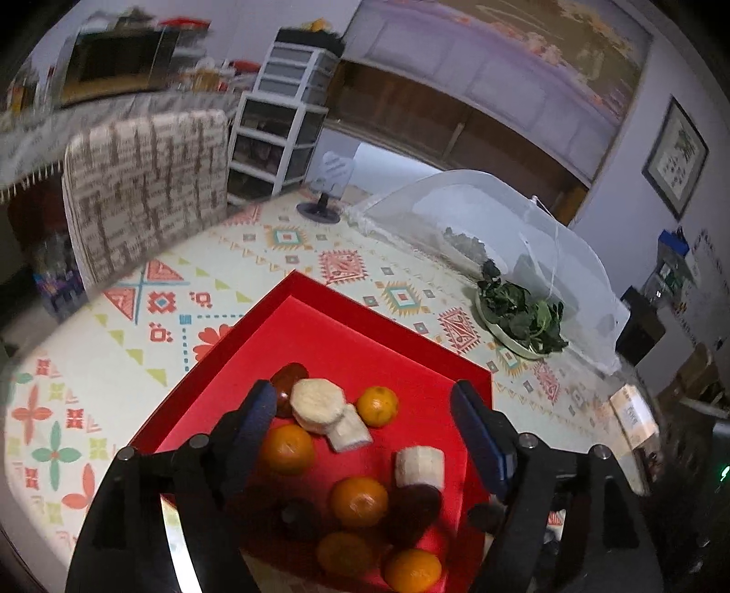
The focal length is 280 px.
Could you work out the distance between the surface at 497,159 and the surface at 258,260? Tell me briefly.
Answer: approx 1.457 m
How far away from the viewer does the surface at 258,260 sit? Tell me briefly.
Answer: Close to 0.322 m.
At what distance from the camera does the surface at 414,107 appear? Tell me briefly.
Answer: Somewhere near 1.239 m.
